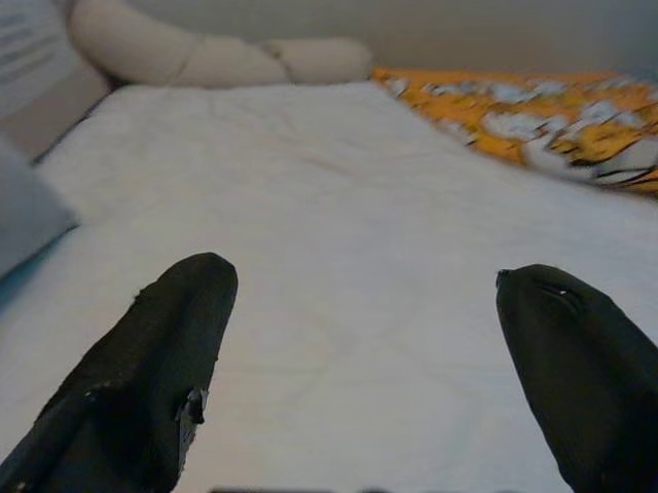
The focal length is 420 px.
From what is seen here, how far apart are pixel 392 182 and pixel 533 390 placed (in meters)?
0.583

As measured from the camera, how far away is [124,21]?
1001mm

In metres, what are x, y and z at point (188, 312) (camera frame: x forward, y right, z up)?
(0.075, -0.025, -0.012)

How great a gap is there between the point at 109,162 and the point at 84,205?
0.498ft

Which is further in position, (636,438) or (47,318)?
(47,318)

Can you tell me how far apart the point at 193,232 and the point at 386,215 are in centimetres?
24.7

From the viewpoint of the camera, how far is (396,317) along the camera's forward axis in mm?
401

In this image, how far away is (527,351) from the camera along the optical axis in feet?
0.287

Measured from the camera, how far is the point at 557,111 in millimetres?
968

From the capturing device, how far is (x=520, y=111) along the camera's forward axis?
0.959m

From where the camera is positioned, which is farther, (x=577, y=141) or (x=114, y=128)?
(x=114, y=128)

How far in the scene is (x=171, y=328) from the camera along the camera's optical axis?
0.069m

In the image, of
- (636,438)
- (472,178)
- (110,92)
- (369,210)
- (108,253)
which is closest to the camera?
(636,438)

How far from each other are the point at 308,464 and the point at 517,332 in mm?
234

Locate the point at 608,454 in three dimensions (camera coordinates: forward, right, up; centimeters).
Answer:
(6.5, 4.3, -3.2)

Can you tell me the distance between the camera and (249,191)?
2.001 ft

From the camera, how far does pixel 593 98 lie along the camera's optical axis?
43.08 inches

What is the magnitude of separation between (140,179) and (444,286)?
465 mm

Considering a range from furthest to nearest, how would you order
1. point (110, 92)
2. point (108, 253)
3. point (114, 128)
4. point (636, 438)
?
point (110, 92) > point (114, 128) > point (108, 253) > point (636, 438)

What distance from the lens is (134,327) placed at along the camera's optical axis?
2.69 inches

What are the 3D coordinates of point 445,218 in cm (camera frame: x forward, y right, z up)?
(56.3, 15.1, 3.7)

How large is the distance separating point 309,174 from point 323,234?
0.180 m

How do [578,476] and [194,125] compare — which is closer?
[578,476]
